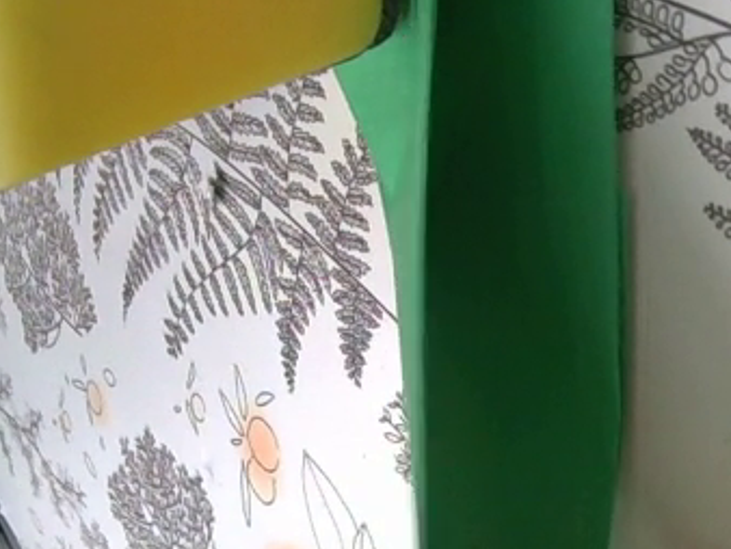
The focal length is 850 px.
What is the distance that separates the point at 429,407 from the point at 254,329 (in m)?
0.06

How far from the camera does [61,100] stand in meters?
0.07

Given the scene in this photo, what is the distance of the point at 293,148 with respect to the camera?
0.14 m

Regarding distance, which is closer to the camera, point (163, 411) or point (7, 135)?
point (7, 135)

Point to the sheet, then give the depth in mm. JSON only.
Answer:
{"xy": [524, 191], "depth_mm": 93}

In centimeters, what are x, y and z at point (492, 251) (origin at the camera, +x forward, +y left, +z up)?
(9.6, -1.5, 0.3)

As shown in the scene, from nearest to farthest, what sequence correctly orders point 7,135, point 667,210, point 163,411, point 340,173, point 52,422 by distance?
point 7,135 < point 667,210 < point 340,173 < point 163,411 < point 52,422

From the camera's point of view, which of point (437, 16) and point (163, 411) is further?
point (163, 411)

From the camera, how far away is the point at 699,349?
8.6 cm

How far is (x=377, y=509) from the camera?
0.444ft

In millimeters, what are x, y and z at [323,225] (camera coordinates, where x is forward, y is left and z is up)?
(135, 6, 8)

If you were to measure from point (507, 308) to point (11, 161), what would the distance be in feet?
0.18

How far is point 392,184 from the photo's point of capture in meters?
0.11

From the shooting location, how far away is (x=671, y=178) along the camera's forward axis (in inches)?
3.38

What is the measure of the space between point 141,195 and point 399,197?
0.292 ft

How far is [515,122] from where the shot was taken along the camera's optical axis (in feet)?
0.30

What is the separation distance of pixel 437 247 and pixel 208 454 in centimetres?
9.8

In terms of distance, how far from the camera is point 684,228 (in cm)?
8.5
